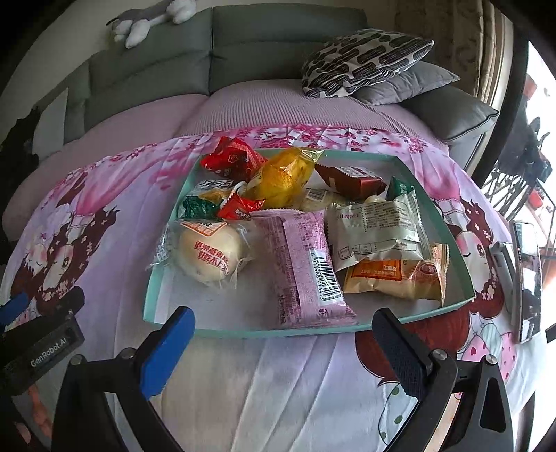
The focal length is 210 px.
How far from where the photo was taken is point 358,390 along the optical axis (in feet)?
0.42

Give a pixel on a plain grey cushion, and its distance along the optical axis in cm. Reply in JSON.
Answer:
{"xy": [406, 83], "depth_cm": 41.8}

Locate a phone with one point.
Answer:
(528, 278)

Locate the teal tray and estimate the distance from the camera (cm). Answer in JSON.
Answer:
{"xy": [434, 222], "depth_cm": 20.6}

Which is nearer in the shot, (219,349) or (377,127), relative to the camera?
(219,349)

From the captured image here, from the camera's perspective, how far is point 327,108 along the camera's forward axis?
0.44m

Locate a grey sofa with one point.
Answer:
(278, 52)

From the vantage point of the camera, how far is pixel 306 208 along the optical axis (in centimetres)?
20.6

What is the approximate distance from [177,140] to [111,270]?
0.990ft

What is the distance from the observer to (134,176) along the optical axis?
0.956ft

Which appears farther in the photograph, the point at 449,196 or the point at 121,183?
the point at 121,183

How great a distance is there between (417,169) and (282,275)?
31.9cm

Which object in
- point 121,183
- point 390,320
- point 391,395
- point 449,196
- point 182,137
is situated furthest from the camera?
point 182,137

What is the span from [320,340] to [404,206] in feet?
0.44

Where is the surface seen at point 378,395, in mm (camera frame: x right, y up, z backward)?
(75, -118, -124)

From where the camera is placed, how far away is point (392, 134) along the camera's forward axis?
0.37 m

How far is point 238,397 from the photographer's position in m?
0.13

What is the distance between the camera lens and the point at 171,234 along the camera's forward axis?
6.27 inches

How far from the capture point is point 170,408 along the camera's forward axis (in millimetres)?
115

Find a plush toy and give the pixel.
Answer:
(152, 19)

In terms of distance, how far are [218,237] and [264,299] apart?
0.210ft

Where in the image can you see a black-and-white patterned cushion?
(365, 58)

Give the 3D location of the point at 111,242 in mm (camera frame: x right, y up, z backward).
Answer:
(-221, 3, -212)
